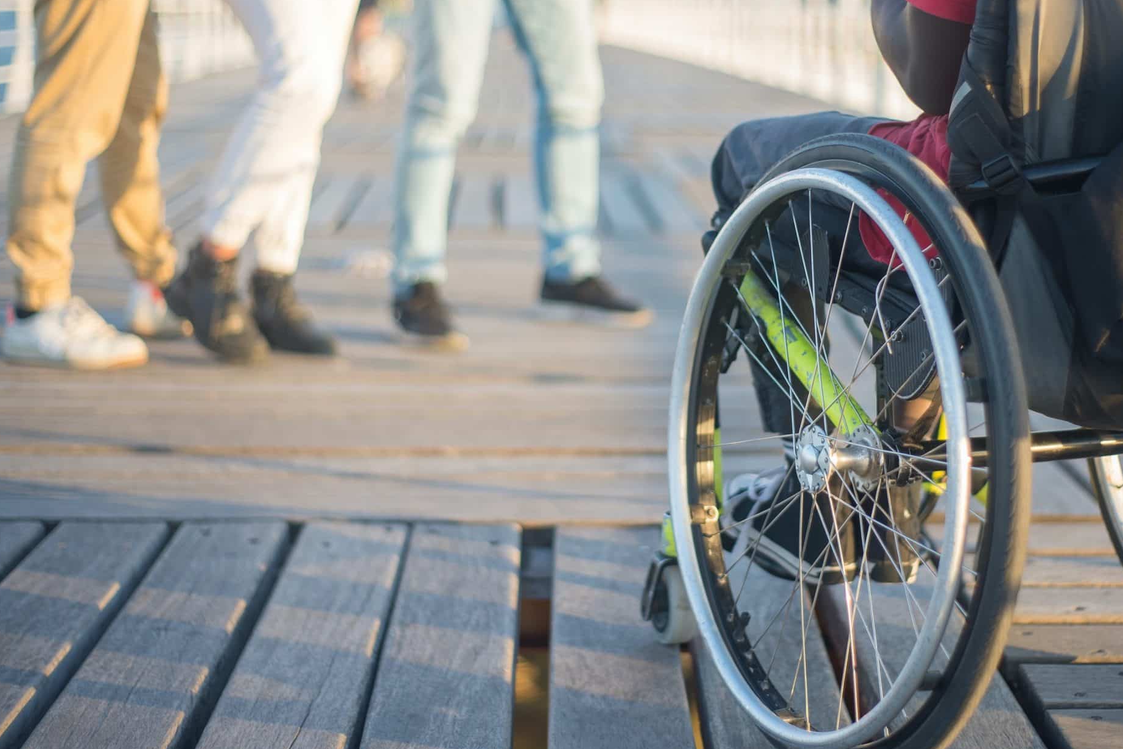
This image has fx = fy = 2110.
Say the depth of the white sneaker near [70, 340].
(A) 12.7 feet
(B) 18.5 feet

A

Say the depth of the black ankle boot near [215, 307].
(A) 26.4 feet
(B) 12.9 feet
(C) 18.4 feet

B

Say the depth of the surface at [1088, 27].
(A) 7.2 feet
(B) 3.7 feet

A

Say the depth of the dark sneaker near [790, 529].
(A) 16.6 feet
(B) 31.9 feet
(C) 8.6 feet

C

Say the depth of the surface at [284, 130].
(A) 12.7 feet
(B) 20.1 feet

A

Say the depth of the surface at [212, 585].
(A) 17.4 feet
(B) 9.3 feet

B

